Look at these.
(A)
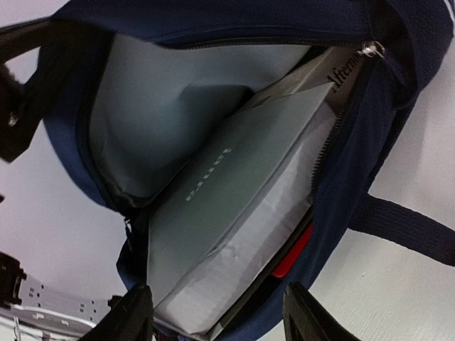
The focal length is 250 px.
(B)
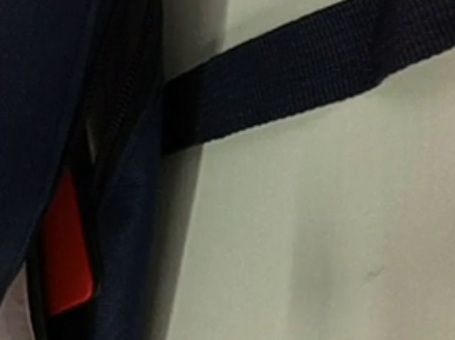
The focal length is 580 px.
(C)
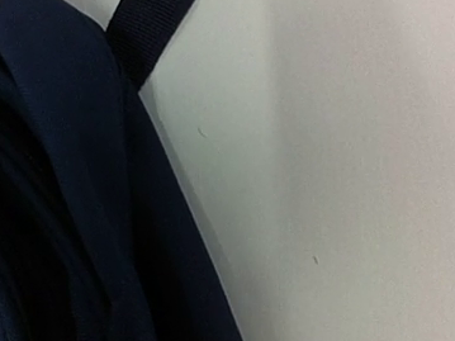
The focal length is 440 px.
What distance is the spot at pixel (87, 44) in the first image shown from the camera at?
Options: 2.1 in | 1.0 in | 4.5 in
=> 4.5 in
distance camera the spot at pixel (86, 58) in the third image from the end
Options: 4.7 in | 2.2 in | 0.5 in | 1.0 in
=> 4.7 in
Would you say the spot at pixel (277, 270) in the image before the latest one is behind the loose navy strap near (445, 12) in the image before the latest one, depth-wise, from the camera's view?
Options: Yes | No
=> Yes
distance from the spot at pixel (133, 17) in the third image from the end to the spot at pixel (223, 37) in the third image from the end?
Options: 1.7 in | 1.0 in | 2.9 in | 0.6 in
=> 1.7 in
